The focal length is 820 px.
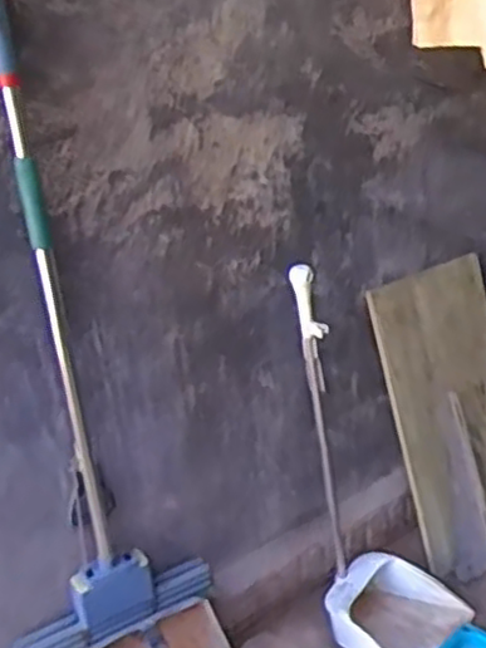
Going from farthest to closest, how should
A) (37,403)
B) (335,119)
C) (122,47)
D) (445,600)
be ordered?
(445,600) > (335,119) > (37,403) > (122,47)

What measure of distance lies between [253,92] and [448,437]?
90.6 cm

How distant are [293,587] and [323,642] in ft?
0.456

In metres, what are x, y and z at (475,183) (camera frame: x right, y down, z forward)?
(0.530, -0.320, 1.835)

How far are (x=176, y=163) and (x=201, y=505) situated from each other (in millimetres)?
705

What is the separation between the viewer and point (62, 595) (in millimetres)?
1549

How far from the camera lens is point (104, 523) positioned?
1579 millimetres

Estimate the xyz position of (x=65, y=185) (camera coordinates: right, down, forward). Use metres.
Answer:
(-0.282, -0.223, 1.335)

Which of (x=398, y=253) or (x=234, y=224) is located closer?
(x=234, y=224)

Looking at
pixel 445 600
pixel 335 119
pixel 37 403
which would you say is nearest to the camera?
pixel 37 403

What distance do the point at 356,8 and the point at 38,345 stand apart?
846 mm

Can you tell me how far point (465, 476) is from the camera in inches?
73.87

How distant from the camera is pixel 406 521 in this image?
1921 millimetres

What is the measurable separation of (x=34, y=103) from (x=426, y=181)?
2.892 feet

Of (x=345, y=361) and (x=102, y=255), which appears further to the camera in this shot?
(x=345, y=361)

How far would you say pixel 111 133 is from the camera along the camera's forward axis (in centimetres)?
135.2

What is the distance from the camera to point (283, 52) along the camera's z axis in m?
1.471

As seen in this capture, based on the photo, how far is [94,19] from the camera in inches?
49.47

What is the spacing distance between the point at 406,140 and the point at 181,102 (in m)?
0.536

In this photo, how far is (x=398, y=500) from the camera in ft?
6.323

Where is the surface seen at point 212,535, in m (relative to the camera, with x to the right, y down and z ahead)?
(-0.060, 0.440, 1.758)

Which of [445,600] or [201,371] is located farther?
[445,600]

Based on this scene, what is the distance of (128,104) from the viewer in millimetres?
1341
